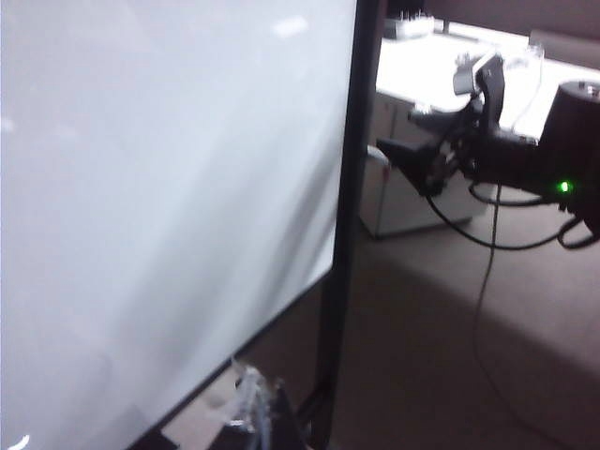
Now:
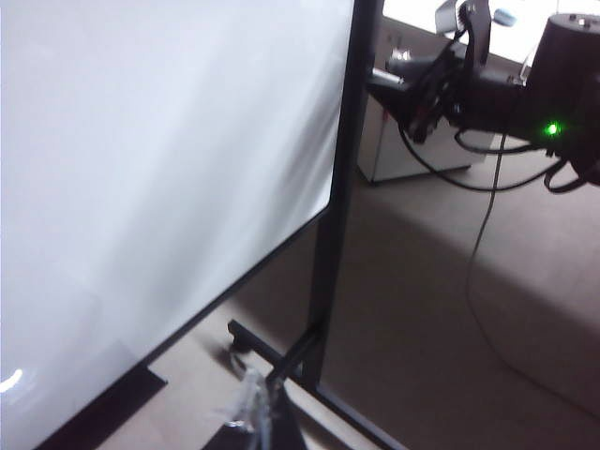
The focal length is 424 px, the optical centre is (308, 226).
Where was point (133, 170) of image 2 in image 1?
[154, 250]
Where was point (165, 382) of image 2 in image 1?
[177, 447]
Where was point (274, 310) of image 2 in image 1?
[281, 369]
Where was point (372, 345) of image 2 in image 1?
[381, 403]
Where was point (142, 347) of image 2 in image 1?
[156, 411]
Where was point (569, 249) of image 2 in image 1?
[575, 300]
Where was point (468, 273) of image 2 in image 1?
[475, 326]
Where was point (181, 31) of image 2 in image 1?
[197, 135]
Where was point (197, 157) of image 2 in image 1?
[208, 235]
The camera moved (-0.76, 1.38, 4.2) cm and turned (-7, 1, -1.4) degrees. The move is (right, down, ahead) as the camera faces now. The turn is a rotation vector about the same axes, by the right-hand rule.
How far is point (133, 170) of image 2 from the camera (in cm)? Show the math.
Match in image 1: (154, 250)
Lens distortion: small
Corrected for the turn = (154, 250) rotated by (7, -1, 1.4) degrees = (145, 194)
Parallax in y = 194 - 170 = 24 px
Pixels from centre = 194 - 226 = -32 px
Depth = (focal length * move down - pixels from centre * move ahead) / parallax = (424 * 1.38 - (-32) * 4.2) / 24 = (585.12 - (-134.4)) / 24 = 719.52 / 24 = 30.0 cm
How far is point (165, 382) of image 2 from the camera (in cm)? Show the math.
Match in image 1: (177, 447)
Lens distortion: small
Corrected for the turn = (177, 447) rotated by (7, -1, 1.4) degrees = (172, 383)
Parallax in x = 172 - 165 = 7 px, too small to triangulate
Depth ~ 39.6 cm
